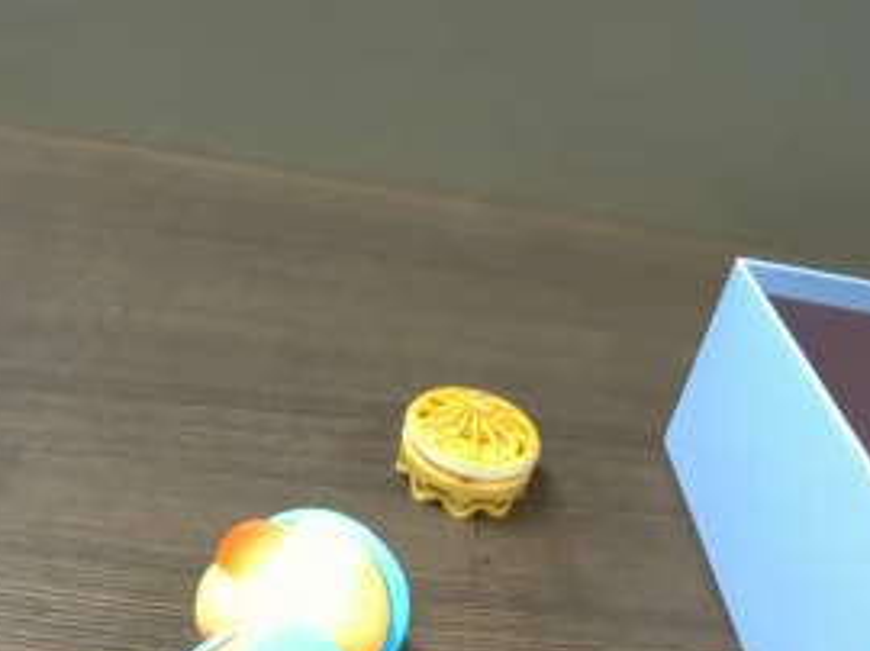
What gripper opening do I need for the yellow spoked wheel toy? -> About 47 millimetres.
